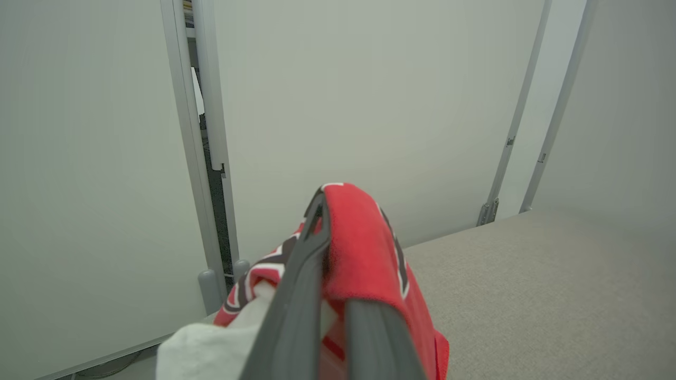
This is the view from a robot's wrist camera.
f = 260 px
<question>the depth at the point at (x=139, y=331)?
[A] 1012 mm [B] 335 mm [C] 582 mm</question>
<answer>[C] 582 mm</answer>
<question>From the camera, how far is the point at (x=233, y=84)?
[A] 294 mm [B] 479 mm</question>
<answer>[B] 479 mm</answer>
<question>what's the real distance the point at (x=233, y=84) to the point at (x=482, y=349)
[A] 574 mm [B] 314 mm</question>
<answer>[A] 574 mm</answer>
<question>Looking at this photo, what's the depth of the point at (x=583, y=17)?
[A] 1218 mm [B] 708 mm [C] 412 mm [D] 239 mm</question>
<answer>[B] 708 mm</answer>
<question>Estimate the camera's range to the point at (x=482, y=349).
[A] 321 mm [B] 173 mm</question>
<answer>[A] 321 mm</answer>
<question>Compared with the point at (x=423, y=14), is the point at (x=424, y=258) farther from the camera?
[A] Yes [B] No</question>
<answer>[B] No</answer>
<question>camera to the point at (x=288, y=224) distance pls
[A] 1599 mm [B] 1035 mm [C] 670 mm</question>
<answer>[C] 670 mm</answer>
